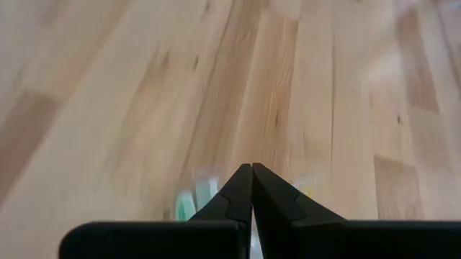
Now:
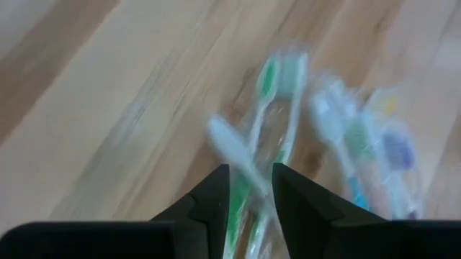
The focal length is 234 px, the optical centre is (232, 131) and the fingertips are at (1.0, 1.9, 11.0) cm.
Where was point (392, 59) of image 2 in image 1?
[299, 148]
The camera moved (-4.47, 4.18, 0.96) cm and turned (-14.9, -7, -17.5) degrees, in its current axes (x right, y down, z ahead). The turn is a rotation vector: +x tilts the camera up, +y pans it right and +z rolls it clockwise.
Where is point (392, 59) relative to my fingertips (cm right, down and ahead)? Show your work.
In image 1: (299, 148)
Lens distortion: small
Corrected for the turn = (299, 148) rotated by (14.9, 7, 17.5) degrees = (332, 112)
Parallax in x = 332 - 392 = -60 px
Pixels from centre = 332 - 232 = 100 px
Depth = (focal length · move right - pixels from centre · move ahead) / parallax = (234 · (-4.47) - 100 · 0.96) / (-60) = (-1045.98 - 96) / (-60) = -1141.98 / (-60) = 19.0 cm
Right of the camera ≈ 13.2 cm
Down from the camera ≈ -5.9 cm
Offset = (right, down, depth) - fingertips = (13.2, -5.9, 19.0) - (1.0, 1.9, 11.0) = (12.2, -7.8, 8.0) cm
Is that point where the fingertips would close? no
